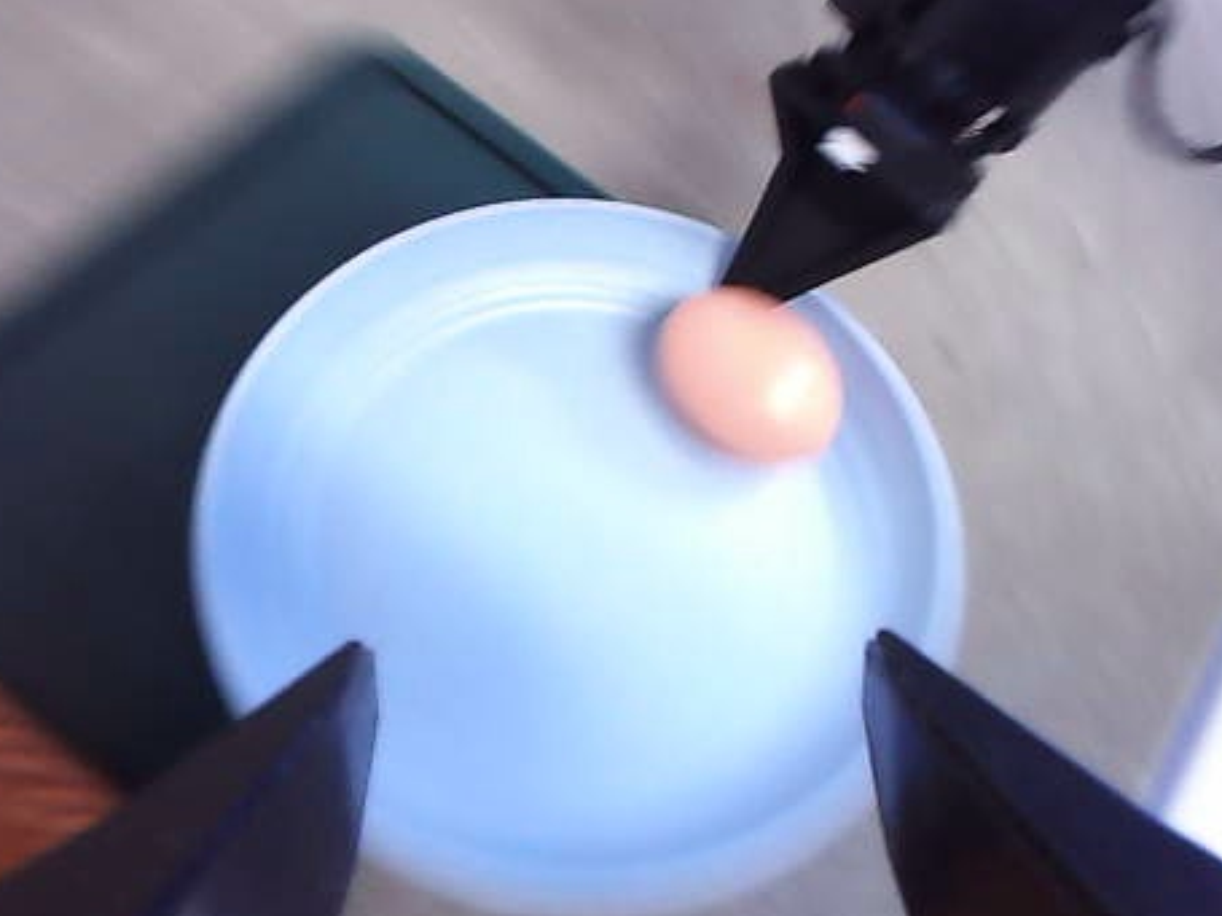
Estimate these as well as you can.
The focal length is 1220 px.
width check, the brownish-pink egg at 750,374 vs 93 millimetres: is it wider
(yes/no) -> No
Could you estimate how far the brownish-pink egg at 750,374 is from the camera? No need to be exact. Write numbers in words. -> Three hundred forty-one millimetres
